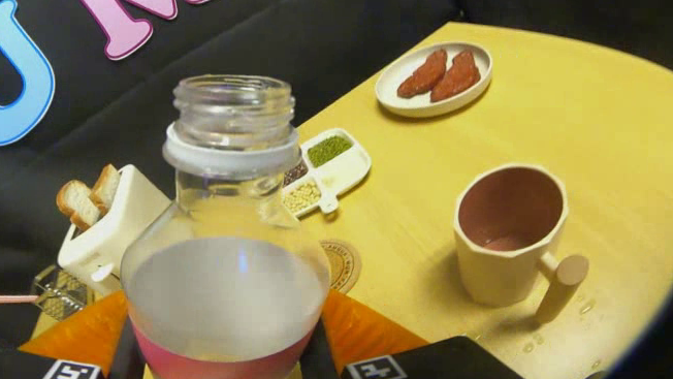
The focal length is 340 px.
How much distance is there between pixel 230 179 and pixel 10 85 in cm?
71.0

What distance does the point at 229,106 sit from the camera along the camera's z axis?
72 millimetres

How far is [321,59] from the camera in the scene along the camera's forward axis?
0.702m

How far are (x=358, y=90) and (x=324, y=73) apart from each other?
116 millimetres

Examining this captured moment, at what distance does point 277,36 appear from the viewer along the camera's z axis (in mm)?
632

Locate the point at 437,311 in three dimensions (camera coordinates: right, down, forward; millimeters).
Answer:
(95, 120, 267)

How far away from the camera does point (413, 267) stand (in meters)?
0.315

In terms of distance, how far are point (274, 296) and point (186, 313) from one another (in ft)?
0.079

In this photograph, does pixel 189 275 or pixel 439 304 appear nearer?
pixel 189 275

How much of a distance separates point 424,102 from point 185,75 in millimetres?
453

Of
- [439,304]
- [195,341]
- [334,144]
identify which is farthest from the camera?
[334,144]

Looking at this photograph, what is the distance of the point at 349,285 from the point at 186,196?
0.877 feet

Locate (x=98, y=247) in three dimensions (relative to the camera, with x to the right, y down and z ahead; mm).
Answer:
(-242, 80, 288)

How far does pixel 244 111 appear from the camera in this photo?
0.073 metres

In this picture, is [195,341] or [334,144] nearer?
[195,341]

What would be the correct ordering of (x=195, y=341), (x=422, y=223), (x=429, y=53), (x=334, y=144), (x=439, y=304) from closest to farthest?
(x=195, y=341), (x=439, y=304), (x=422, y=223), (x=334, y=144), (x=429, y=53)

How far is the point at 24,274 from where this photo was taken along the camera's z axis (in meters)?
0.545

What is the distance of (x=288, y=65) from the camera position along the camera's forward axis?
26.46 inches

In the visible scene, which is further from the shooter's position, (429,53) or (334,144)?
(429,53)

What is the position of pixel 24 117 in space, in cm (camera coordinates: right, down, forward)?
(-60.3, -14.9, 43.9)

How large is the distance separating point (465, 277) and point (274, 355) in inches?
7.99

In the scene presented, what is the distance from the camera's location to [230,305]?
82 mm

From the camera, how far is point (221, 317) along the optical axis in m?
0.081
